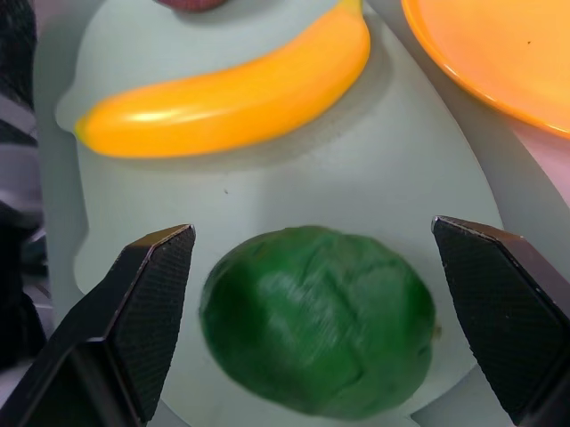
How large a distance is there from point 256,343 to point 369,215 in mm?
76

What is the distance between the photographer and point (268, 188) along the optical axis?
15.3 cm

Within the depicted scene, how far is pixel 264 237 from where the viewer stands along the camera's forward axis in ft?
0.322

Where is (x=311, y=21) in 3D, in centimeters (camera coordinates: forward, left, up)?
(18.6, -1.7, 10.3)

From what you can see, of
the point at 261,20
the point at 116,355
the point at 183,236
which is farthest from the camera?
the point at 261,20

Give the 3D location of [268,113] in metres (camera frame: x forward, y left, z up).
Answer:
(0.148, 0.005, 0.042)

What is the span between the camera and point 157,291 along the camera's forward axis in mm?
73

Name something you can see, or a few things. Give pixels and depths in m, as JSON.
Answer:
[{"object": "green fruit", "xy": [315, 317], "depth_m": 0.082}]

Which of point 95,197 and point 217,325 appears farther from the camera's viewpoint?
point 95,197

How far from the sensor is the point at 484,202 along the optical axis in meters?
0.135

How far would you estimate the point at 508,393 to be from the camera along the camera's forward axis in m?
0.069

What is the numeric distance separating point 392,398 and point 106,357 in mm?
66

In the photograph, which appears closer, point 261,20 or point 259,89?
point 259,89

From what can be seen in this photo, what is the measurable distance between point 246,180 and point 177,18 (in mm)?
121

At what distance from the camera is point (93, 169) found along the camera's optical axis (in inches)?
6.91

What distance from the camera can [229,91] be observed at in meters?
0.147

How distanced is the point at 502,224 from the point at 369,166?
55mm

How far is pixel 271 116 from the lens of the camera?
14.8cm
